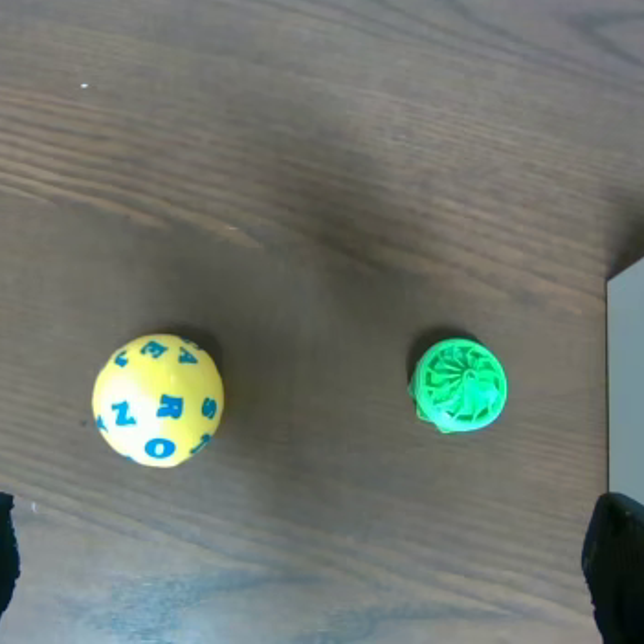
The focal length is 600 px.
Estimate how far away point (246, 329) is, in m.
0.359
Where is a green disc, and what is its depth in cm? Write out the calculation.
Position in the image: (457, 384)
Edges: (449, 339), (467, 429)
Apparent size = sqrt((467 - 449)**2 + (429 - 339)**2) = 92 px
Real size ~ 5.1 cm
Depth = focal length * real size / apparent size = 600 * 5.1 / 92 = 33.3 cm
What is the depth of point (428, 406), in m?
0.328
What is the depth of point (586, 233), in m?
0.400
